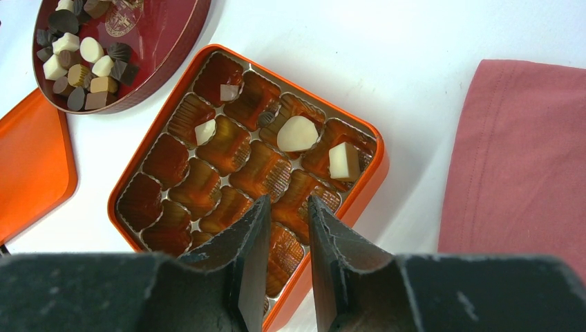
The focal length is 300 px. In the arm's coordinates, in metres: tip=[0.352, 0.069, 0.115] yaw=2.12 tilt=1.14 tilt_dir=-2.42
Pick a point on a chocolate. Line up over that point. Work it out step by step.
Chocolate: at (125, 70)
Where the gripper would land: (334, 213)
Offset right in the image ≈ -0.245 m
Offset up in the image ≈ 0.173 m
Image right, in the arm's axes = (cos(yaw), sin(yaw)) = (cos(2.12), sin(2.12)) = (-0.522, 0.853)
Image up, in the arm's axes = (-sin(yaw), cos(yaw)) = (-0.853, -0.522)
Move = offset right × image right + offset up × image up = -0.245 × (-0.522, 0.853) + 0.173 × (-0.853, -0.522) = (-0.020, -0.299) m
New position = tip + move = (0.352, 0.069) + (-0.020, -0.299) = (0.332, -0.230) m
Length of the move = √((-0.020)² + (-0.299)²) = 0.300 m
Lined up before moving (within 0.02 m)? 0.300 ≥ 0.02, so no
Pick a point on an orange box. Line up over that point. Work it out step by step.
Orange box: at (169, 203)
Where the gripper would land: (334, 213)
Offset right in the image ≈ -0.138 m
Offset up in the image ≈ 0.010 m
Image right, in the arm's axes = (cos(yaw), sin(yaw)) = (cos(2.12), sin(2.12)) = (-0.522, 0.853)
Image up, in the arm's axes = (-sin(yaw), cos(yaw)) = (-0.853, -0.522)
Move = offset right × image right + offset up × image up = -0.138 × (-0.522, 0.853) + 0.010 × (-0.853, -0.522) = (0.064, -0.123) m
New position = tip + move = (0.352, 0.069) + (0.064, -0.123) = (0.416, -0.054) m
Length of the move = √(0.064² + (-0.123)²) = 0.139 m
Lined up before moving (within 0.02 m)? 0.139 ≥ 0.02, so no
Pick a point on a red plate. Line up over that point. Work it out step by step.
Red plate: at (157, 25)
Where the gripper would land: (334, 213)
Offset right in the image ≈ -0.213 m
Offset up in the image ≈ 0.234 m
Image right, in the arm's axes = (cos(yaw), sin(yaw)) = (cos(2.12), sin(2.12)) = (-0.522, 0.853)
Image up, in the arm's axes = (-sin(yaw), cos(yaw)) = (-0.853, -0.522)
Move = offset right × image right + offset up × image up = -0.213 × (-0.522, 0.853) + 0.234 × (-0.853, -0.522) = (-0.088, -0.304) m
New position = tip + move = (0.352, 0.069) + (-0.088, -0.304) = (0.264, -0.235) m
Length of the move = √((-0.088)² + (-0.304)²) = 0.316 m
Lined up before moving (within 0.02 m)? 0.316 ≥ 0.02, so no
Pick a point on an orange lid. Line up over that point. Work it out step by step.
Orange lid: at (37, 162)
Where the gripper would land: (334, 213)
Offset right in the image ≈ -0.408 m
Offset up in the image ≈ 0.076 m
Image right, in the arm's axes = (cos(yaw), sin(yaw)) = (cos(2.12), sin(2.12)) = (-0.522, 0.853)
Image up, in the arm's axes = (-sin(yaw), cos(yaw)) = (-0.853, -0.522)
Move = offset right × image right + offset up × image up = -0.408 × (-0.522, 0.853) + 0.076 × (-0.853, -0.522) = (0.148, -0.388) m
New position = tip + move = (0.352, 0.069) + (0.148, -0.388) = (0.500, -0.319) m
Length of the move = √(0.148² + (-0.388)²) = 0.415 m
Lined up before moving (within 0.02 m)? 0.415 ≥ 0.02, so no
